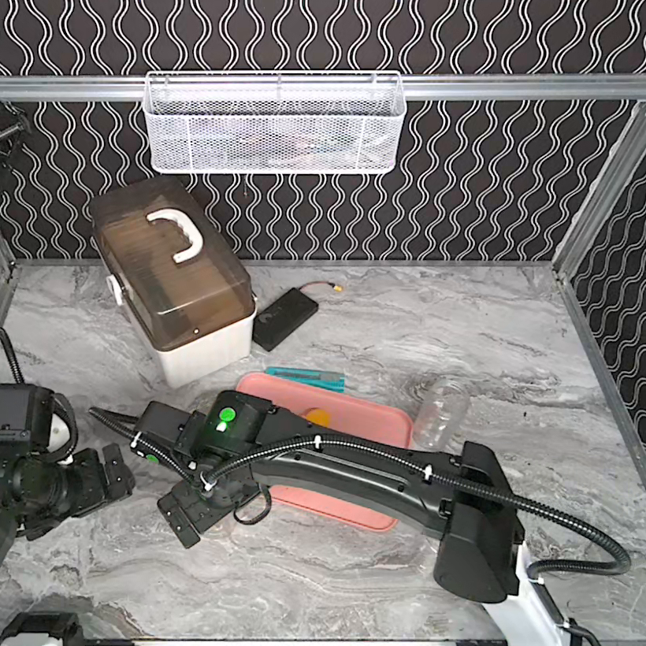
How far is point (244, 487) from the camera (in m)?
0.55
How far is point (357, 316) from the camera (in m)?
1.15
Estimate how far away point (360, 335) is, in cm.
111.6
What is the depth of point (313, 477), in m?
0.52
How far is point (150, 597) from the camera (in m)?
0.82
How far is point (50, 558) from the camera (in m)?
0.85
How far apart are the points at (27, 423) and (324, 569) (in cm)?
49.4
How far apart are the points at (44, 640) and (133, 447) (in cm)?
24.2
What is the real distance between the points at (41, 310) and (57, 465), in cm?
58.1
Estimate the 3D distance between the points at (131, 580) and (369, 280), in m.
0.71
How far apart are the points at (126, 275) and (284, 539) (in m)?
0.47
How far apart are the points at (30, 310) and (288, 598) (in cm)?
72.4
